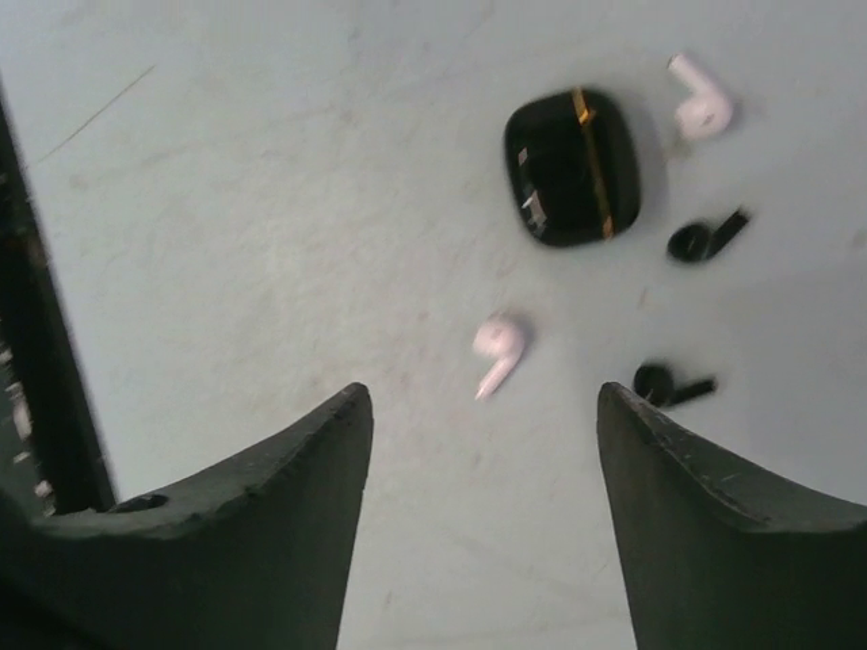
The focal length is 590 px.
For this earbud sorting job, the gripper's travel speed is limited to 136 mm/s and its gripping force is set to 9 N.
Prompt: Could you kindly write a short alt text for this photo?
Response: A gripper hovers over a pale surface holding earbuds and a small dark case with a gold-coloured stripe.

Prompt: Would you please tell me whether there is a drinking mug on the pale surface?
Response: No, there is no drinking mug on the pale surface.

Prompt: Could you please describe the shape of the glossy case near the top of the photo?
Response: A square with rounded corners

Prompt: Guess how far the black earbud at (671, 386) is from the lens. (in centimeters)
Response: ~21 centimeters

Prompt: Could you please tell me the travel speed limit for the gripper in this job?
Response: The gripper's travel speed is limited to 136 mm/s.

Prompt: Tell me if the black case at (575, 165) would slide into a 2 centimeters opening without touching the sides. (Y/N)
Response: N

